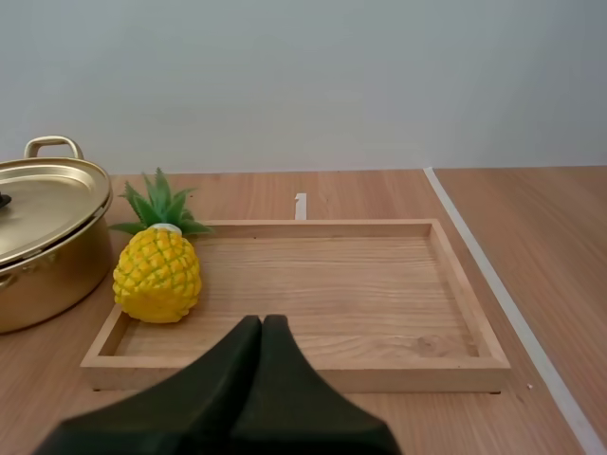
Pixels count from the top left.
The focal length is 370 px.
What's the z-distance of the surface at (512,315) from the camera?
11 in, roughly.
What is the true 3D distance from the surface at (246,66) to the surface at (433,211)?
Close to 10 in.
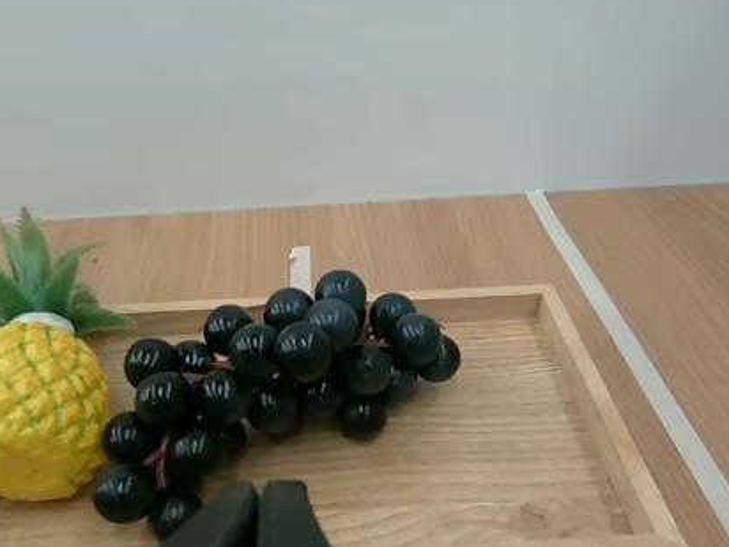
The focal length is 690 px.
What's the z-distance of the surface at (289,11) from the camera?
16 in, roughly.
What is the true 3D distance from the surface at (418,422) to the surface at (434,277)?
Close to 5 in.
